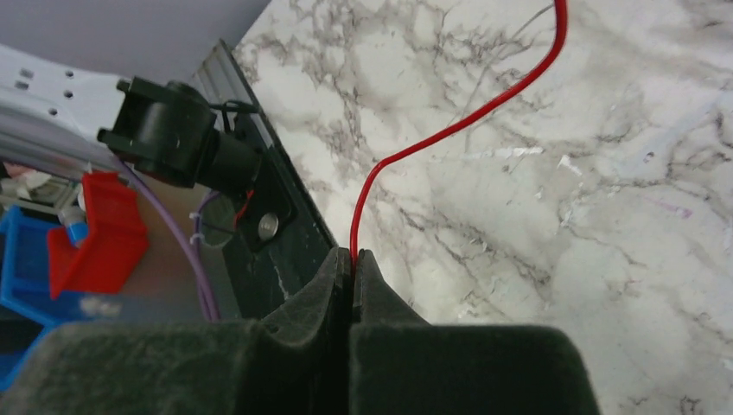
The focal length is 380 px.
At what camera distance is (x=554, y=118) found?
0.259 m

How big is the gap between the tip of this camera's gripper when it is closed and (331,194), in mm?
217

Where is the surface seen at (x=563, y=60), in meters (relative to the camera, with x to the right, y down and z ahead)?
(0.139, -0.107, 0.266)

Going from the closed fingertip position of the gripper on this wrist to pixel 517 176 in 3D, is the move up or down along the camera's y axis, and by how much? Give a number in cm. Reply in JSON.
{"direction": "up", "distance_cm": 4.2}

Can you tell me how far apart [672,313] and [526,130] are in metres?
0.141

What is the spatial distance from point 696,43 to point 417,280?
0.752 ft

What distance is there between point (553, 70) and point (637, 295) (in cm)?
16.1

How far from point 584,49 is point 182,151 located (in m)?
0.333

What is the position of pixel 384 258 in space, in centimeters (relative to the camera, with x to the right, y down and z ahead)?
(1.3, 4.0, 30.7)

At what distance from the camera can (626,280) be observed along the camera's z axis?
8.25 inches

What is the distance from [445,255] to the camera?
0.909ft

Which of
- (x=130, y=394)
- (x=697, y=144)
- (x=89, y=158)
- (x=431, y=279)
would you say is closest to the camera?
(x=130, y=394)

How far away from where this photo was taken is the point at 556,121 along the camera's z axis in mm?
257

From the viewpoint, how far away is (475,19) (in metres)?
0.321

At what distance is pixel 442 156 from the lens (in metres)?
0.302

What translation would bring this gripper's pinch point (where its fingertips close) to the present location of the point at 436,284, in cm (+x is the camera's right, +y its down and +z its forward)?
(5.5, 3.5, 12.5)

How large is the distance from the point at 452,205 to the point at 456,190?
1.2 centimetres

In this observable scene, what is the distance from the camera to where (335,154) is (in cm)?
37.4

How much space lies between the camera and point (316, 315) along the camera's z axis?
8.2 cm

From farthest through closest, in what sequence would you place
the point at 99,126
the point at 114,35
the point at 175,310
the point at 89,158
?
the point at 89,158 > the point at 114,35 > the point at 175,310 > the point at 99,126

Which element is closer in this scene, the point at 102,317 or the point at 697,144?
the point at 697,144

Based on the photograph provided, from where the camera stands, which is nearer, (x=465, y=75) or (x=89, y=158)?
(x=465, y=75)

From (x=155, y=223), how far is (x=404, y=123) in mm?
420

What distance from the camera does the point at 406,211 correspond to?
307mm

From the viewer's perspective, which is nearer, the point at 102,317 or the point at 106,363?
the point at 106,363

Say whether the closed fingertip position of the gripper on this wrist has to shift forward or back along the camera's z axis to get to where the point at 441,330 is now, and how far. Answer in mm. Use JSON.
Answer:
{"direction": "back", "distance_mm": 115}

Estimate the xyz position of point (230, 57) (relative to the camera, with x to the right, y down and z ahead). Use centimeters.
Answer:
(-21.1, -23.3, 57.0)
